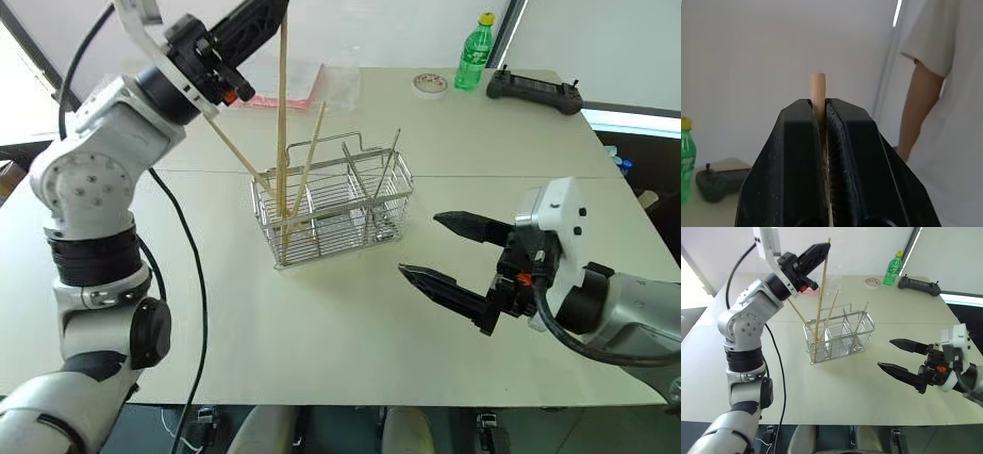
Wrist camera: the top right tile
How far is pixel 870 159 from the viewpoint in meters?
0.071

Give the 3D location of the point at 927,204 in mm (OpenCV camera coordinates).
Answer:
(17, 16, 68)

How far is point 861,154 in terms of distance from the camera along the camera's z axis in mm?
72

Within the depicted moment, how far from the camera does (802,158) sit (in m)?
0.067

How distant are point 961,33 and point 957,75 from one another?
0.093 meters

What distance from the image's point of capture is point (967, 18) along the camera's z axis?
2.659 feet

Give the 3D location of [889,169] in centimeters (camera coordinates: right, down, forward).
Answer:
(1.0, 1.0, 7.0)

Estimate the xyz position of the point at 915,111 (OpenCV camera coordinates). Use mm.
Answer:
(197, -7, 897)

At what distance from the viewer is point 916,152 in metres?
0.890

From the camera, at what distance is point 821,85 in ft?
0.333

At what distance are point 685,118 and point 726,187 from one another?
0.164m

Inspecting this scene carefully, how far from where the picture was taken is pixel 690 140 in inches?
25.95

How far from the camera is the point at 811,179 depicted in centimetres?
6.4

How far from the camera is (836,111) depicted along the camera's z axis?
3.41 inches
